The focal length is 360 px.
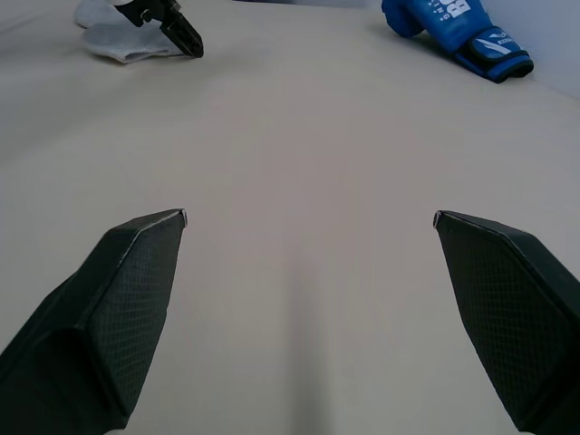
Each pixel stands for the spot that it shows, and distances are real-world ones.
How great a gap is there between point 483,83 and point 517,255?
571 mm

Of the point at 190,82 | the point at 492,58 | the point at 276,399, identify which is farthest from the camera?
the point at 492,58

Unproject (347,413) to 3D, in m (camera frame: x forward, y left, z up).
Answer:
(0.138, -0.022, -0.078)

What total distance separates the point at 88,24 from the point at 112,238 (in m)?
0.496

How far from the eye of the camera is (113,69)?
36.6 cm

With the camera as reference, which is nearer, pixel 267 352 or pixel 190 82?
pixel 267 352

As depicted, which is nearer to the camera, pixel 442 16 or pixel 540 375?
pixel 540 375

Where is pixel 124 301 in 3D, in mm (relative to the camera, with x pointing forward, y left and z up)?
(64, 30, -16)

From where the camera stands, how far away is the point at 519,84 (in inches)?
22.36

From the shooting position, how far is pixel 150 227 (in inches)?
3.06

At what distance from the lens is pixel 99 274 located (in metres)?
0.062

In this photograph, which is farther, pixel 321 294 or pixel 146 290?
pixel 321 294

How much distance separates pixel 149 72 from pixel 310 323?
12.86 inches

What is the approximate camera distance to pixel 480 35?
58.1 cm

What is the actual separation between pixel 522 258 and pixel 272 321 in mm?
118

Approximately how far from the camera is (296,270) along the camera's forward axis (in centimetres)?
18.9

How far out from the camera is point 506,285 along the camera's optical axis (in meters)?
0.069

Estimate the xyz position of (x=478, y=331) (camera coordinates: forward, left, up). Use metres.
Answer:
(0.080, -0.042, -0.026)

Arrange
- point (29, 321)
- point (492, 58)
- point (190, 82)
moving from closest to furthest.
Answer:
1. point (29, 321)
2. point (190, 82)
3. point (492, 58)

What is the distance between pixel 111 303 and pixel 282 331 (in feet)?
0.365

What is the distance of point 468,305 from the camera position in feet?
0.276

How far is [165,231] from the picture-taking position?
87 mm

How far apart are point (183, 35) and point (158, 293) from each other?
0.380 metres
